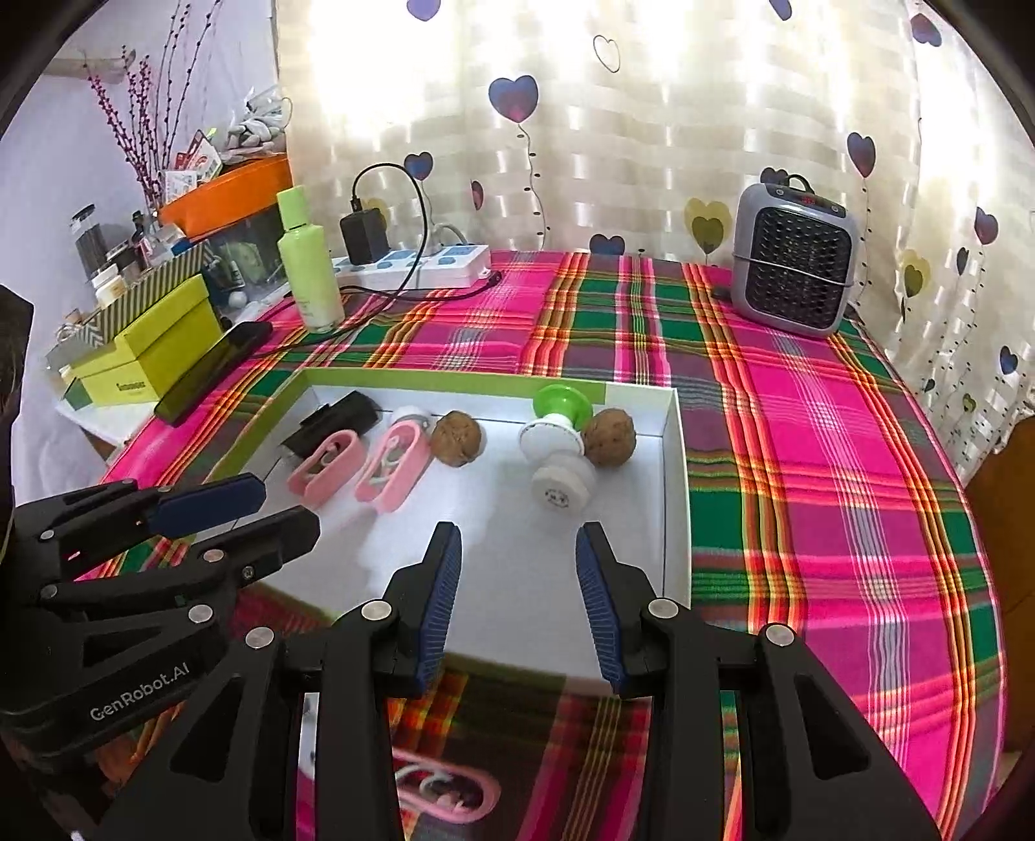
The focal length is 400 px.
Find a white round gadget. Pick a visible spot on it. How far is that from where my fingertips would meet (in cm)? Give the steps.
Where the fingertips would meet: pixel (518, 543), depth ~ 12.9 cm
White round gadget: pixel (566, 480), depth ~ 17.1 cm
Ahead = object depth - fingertip depth = 17.1 - 12.9 = 4.2 cm
Right of the fingertips ~ 2.1 cm
Down from the fingertips ~ -1.6 cm
Distance = sqrt(ahead**2 + right**2 + down**2) = sqrt(4.2**2 + 2.1**2 + (-1.6)**2) = 5.0 cm
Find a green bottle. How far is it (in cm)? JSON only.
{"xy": [303, 246], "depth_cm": 30.4}
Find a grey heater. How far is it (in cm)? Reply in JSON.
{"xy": [795, 243], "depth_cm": 24.1}
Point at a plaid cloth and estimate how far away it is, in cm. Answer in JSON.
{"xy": [832, 524], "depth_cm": 16.0}
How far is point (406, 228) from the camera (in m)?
0.533
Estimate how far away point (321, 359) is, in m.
0.322
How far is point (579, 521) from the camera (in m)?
0.184
